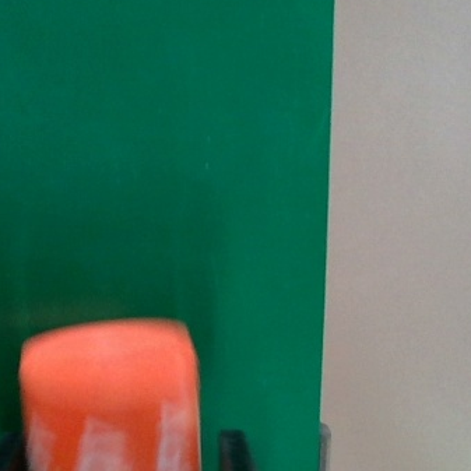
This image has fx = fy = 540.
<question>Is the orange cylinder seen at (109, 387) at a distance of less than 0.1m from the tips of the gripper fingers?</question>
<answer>Yes.</answer>
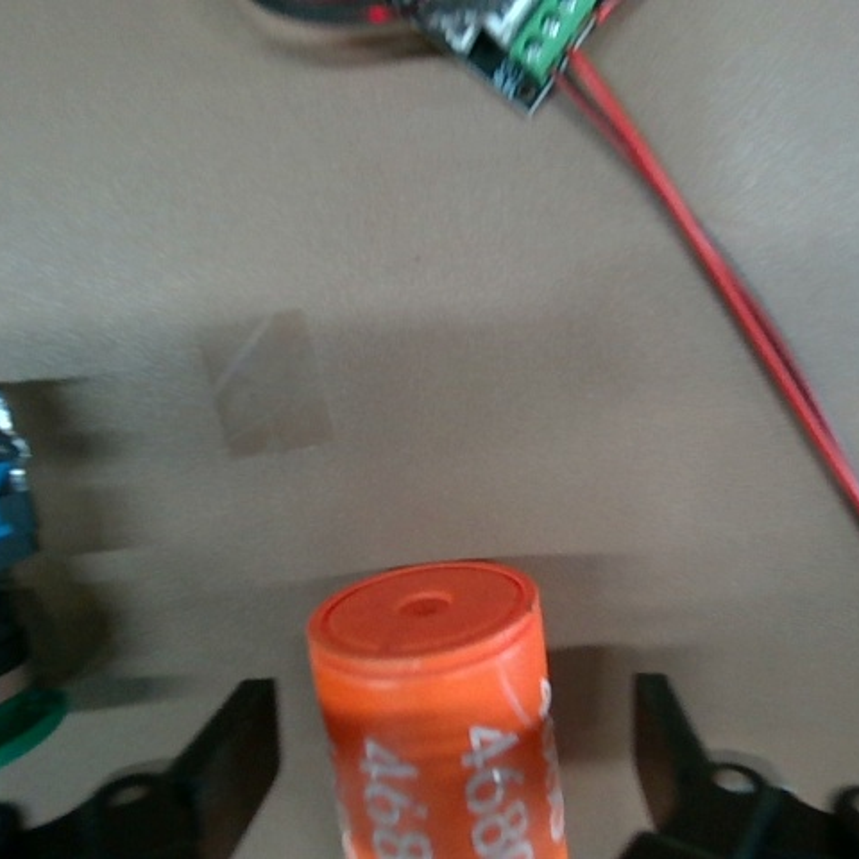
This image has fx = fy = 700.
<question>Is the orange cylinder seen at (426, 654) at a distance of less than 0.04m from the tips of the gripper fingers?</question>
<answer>No.</answer>
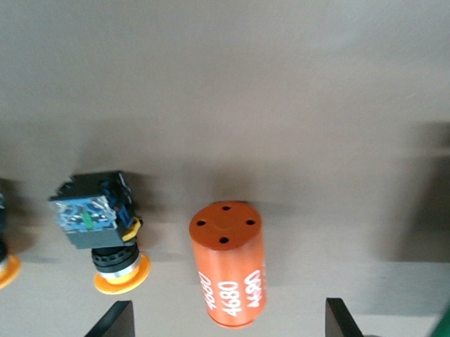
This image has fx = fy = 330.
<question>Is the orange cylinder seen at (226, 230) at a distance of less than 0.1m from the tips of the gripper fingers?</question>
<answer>Yes.</answer>
